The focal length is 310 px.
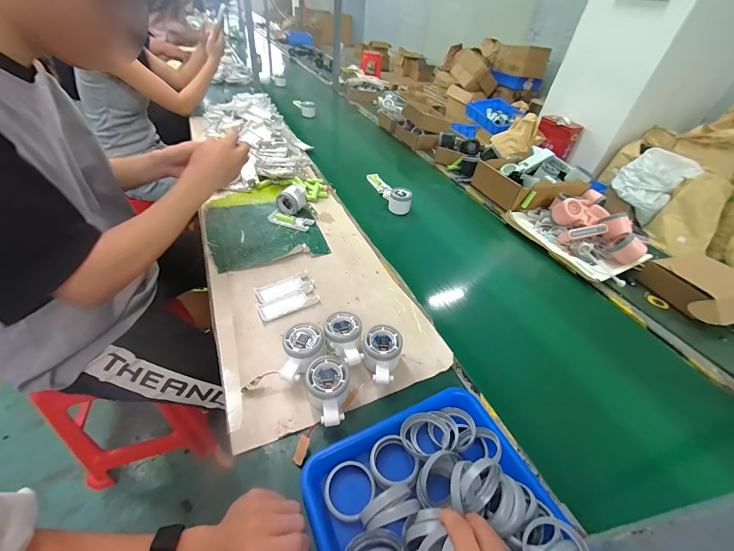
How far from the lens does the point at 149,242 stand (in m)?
0.491

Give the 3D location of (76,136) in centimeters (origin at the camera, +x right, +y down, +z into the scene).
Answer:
(-59.8, -28.5, 64.5)

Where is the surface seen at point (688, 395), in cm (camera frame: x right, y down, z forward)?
(54.7, 20.3, 53.3)

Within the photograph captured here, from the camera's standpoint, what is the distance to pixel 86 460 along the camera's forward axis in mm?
821

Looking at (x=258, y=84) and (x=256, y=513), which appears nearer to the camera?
(x=256, y=513)

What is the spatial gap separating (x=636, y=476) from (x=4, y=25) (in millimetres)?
1195

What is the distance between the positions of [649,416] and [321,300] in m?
0.639

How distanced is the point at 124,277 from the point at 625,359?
0.907 metres

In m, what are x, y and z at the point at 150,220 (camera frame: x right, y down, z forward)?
(-0.334, -0.085, 0.482)

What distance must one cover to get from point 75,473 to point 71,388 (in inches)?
22.60

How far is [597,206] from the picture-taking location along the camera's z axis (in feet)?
2.705

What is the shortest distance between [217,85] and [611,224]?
1.720m

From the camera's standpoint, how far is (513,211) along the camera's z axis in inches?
32.97

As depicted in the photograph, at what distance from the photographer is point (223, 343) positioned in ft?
1.614

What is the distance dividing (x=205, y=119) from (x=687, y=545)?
1.449 metres

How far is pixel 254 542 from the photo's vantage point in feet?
0.904

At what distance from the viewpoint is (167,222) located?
0.507 meters

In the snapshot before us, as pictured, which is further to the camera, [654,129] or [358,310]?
[654,129]

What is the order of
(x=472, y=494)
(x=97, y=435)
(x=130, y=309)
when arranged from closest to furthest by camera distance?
(x=472, y=494) → (x=130, y=309) → (x=97, y=435)

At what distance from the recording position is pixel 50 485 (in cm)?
90.3

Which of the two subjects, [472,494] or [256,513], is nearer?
[256,513]

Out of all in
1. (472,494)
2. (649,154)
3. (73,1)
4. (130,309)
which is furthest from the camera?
(649,154)

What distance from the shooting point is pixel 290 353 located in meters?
0.430
